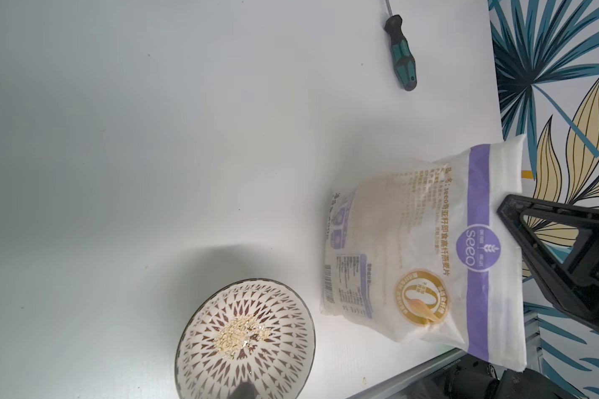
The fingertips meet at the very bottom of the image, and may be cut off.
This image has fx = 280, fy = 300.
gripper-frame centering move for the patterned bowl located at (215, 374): 10.5 cm left; 13.0 cm down
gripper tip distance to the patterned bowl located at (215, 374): 19.9 cm
